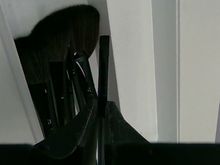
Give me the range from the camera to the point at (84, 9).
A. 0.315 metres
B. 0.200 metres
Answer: B
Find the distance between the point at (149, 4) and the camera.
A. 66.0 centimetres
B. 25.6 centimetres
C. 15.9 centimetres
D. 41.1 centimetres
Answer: B
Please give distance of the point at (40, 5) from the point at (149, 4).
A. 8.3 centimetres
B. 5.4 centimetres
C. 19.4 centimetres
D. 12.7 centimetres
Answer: D
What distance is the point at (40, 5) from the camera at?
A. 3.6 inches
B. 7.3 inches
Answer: B
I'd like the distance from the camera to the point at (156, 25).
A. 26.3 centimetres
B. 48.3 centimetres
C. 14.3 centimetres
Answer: A
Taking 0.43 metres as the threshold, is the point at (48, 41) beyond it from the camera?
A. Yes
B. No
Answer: B
